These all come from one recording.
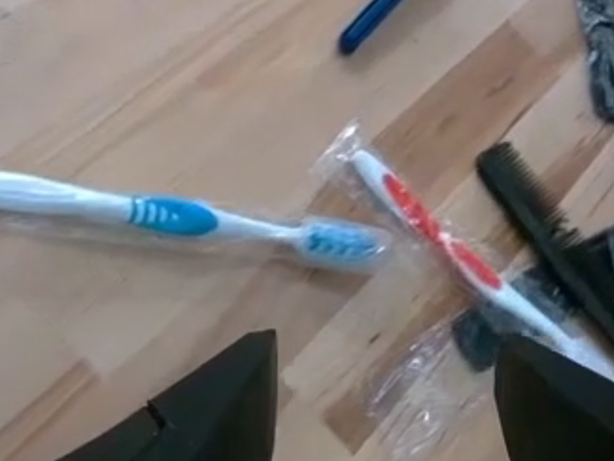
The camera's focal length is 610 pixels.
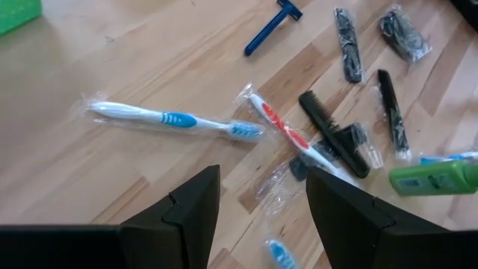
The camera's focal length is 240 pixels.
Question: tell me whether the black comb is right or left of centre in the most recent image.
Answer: Right

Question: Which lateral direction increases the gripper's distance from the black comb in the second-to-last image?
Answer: Left

